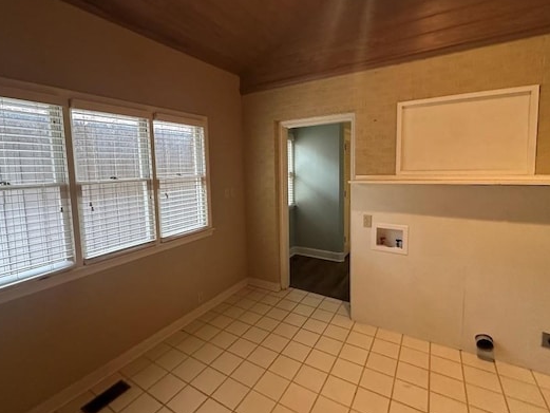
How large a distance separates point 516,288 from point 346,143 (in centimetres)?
292

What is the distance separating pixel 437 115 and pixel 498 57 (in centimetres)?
56

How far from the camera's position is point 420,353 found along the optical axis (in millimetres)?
2524

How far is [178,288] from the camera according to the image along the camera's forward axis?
2.79 metres

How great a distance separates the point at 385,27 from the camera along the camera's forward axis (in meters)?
2.47

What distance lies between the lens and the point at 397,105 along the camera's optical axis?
2.58 m

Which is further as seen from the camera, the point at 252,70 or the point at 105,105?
the point at 252,70

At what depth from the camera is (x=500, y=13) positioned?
2117mm

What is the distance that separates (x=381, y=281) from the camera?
2.83 m

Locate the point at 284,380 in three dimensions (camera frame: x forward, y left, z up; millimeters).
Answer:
(2175, -61, -1335)

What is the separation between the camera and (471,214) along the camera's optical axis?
239cm

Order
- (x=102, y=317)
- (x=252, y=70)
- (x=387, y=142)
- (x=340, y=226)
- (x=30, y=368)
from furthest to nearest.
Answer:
(x=340, y=226) → (x=252, y=70) → (x=387, y=142) → (x=102, y=317) → (x=30, y=368)

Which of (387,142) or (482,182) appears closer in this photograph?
(482,182)

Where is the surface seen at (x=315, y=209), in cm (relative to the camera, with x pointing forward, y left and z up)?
(473, -67, -3)

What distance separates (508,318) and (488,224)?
2.53 feet

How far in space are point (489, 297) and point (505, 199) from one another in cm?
83

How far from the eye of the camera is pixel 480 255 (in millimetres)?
2406

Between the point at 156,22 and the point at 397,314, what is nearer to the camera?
the point at 156,22

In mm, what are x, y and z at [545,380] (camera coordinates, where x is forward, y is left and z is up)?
(2237, -1997, -1282)

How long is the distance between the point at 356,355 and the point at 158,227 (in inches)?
83.4

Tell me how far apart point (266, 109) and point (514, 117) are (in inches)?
92.4

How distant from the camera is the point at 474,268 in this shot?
2439 millimetres

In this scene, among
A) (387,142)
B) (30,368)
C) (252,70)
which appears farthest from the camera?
(252,70)
